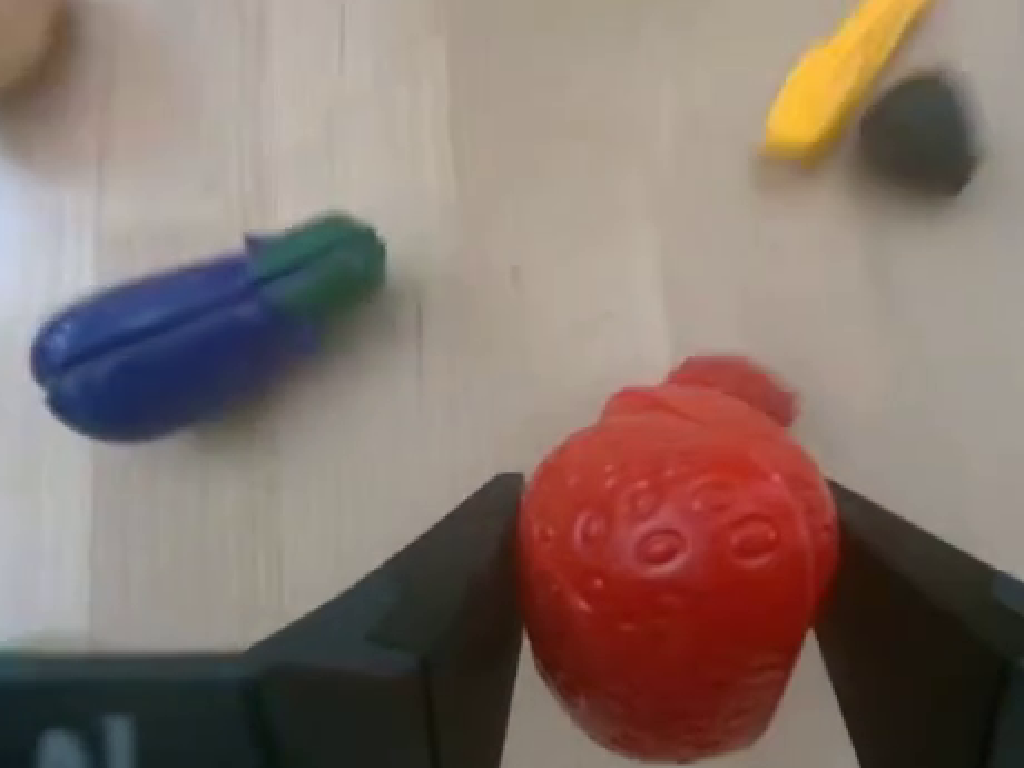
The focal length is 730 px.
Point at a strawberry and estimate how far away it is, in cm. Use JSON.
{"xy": [673, 591], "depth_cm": 7.8}
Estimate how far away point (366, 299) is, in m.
0.161
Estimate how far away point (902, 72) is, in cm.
17.7
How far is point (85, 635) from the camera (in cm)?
17.0
